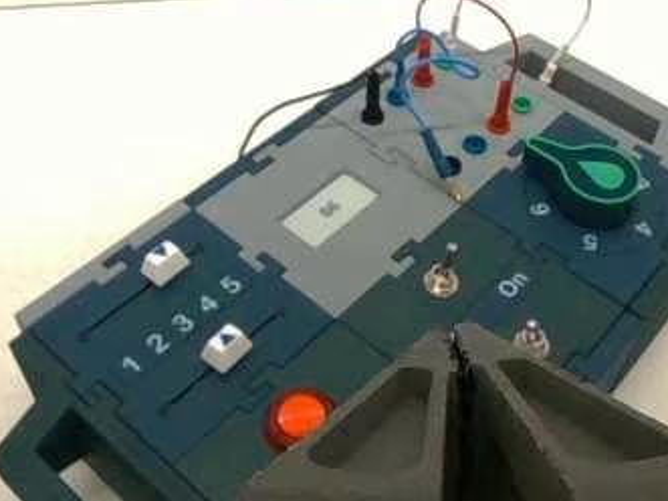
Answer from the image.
- Tell me the distance from the camera to the spot at pixel (422, 241). A rough figure will do. Answer in a sentence.
- In this image, the depth of the spot at pixel (422, 241) is roughly 44 cm.
- Is the spot at pixel (220, 447) further away from the camera than the spot at pixel (515, 455)? Answer yes or no.
- yes
- What distance separates the spot at pixel (7, 9) from the camera? A rough figure will do. Answer in a sentence.
- The spot at pixel (7, 9) sits 70 cm from the camera.
- Out of the spot at pixel (650, 368) and the spot at pixel (87, 390), which is closer in? Answer in a sentence.
- Of the spot at pixel (650, 368) and the spot at pixel (87, 390), the lower depth value goes to the spot at pixel (87, 390).
- What's the z-distance of the spot at pixel (323, 201) from the camera? A rough figure will do. Answer in a sentence.
- From where the picture was taken, the spot at pixel (323, 201) is about 46 cm away.
